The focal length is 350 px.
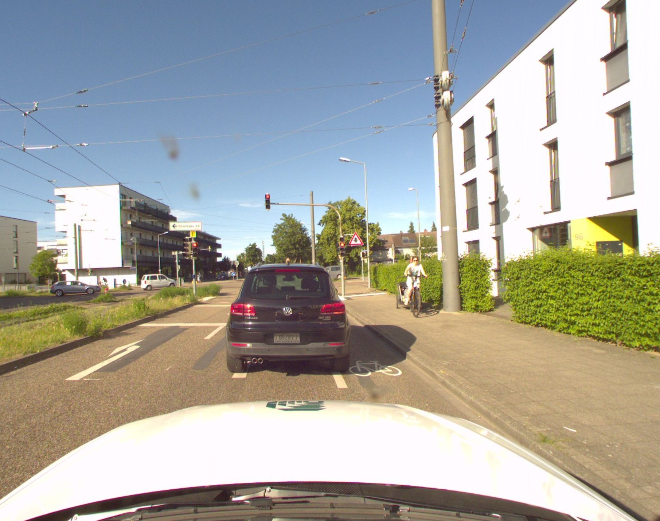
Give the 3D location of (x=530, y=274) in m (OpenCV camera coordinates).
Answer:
(4.21, 0.31, 8.13)

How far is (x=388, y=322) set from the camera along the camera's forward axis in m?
9.62

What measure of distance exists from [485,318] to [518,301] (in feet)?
3.18

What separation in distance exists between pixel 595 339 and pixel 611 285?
117 cm

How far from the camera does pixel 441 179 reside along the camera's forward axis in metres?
11.4

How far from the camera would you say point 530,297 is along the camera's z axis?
828cm

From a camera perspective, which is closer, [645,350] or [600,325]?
[645,350]

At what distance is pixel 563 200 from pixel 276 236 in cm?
5947

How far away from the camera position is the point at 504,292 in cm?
904

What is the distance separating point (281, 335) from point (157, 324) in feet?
22.3

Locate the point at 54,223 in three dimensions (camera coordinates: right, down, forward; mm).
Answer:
(-44722, -5928, 52380)

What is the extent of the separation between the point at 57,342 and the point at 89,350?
0.86 metres

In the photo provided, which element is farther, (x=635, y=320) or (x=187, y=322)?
(x=187, y=322)

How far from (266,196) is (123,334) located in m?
12.4

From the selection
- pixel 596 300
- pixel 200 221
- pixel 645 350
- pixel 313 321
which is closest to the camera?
pixel 313 321

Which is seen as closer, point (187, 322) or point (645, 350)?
point (645, 350)

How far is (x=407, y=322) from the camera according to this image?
30.5ft

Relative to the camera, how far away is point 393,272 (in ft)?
60.6

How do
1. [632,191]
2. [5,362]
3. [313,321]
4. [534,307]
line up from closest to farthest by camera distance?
[313,321] < [5,362] < [534,307] < [632,191]

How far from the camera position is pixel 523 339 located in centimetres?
686

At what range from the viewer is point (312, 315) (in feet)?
15.8

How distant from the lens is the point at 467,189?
731 inches

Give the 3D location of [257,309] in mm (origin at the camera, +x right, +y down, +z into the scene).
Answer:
(-988, 646, 4598)
